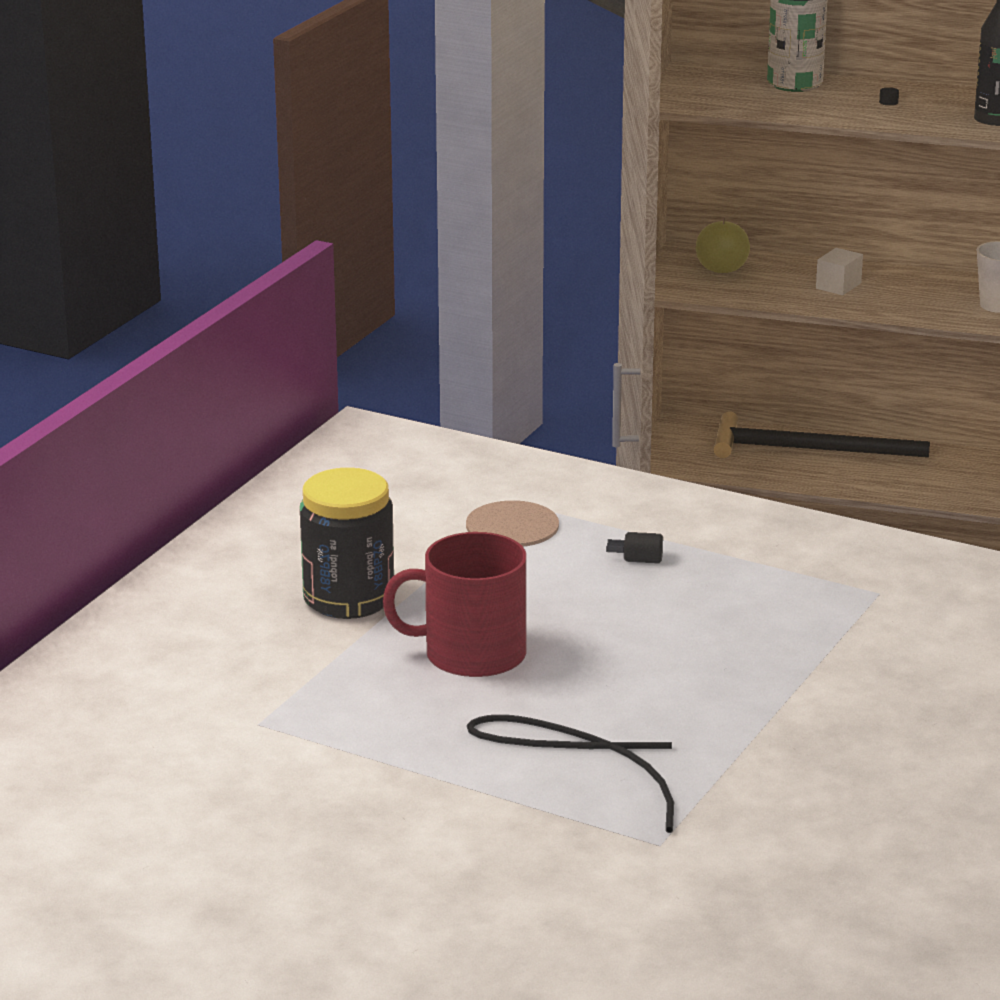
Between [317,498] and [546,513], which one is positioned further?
[546,513]

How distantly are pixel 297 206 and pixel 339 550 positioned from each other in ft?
8.60

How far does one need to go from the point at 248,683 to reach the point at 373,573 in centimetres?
16.0

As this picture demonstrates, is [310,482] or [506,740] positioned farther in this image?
[310,482]

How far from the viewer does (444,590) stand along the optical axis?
7.783ft

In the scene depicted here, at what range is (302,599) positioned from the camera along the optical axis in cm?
252.4

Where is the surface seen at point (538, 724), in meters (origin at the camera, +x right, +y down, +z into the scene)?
(0.032, 0.187, 2.325)

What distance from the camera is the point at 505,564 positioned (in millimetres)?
2436

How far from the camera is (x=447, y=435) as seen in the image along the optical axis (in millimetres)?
2825

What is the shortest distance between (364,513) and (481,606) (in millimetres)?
150

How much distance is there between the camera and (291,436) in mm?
2830

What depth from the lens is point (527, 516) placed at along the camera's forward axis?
2658mm

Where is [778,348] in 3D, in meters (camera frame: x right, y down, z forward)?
(0.426, -0.232, 4.264)

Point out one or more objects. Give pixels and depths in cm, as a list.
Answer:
- charger (638, 547): 257.0 cm

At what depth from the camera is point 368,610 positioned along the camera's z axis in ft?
8.16

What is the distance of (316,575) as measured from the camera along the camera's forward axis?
2476 mm

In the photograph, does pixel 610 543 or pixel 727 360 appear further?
pixel 727 360

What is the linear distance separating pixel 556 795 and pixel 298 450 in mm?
675
